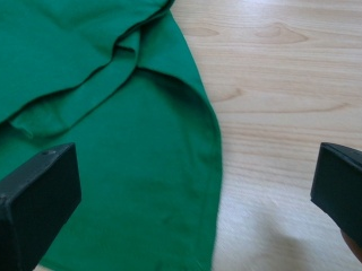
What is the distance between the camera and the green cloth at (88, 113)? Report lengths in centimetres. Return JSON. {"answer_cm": 15.1}
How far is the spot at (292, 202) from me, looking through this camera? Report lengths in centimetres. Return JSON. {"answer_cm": 12.2}
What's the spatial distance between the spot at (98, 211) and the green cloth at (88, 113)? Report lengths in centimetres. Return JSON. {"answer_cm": 6.2}
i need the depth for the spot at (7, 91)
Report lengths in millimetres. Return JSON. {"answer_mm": 156}
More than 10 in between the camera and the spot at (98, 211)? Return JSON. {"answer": false}
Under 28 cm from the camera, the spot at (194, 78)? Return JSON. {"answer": true}
